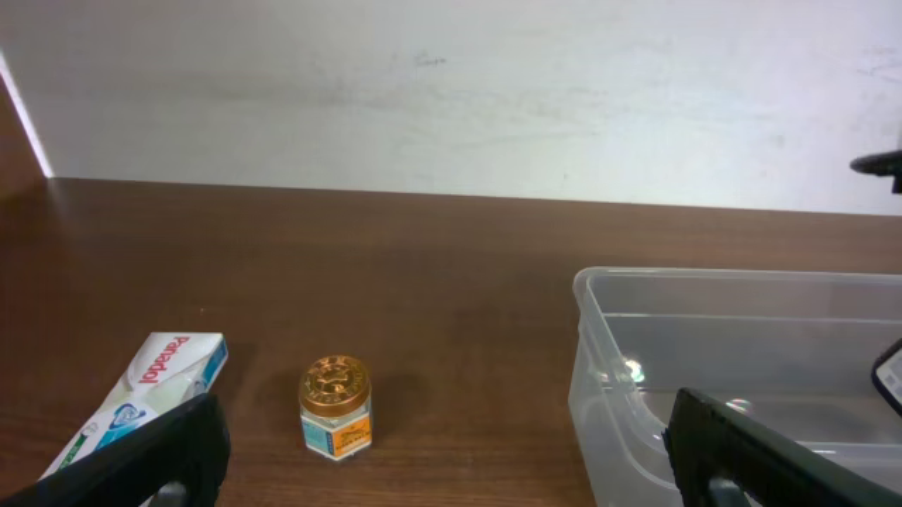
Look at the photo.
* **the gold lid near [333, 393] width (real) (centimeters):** 4
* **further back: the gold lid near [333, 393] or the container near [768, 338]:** container
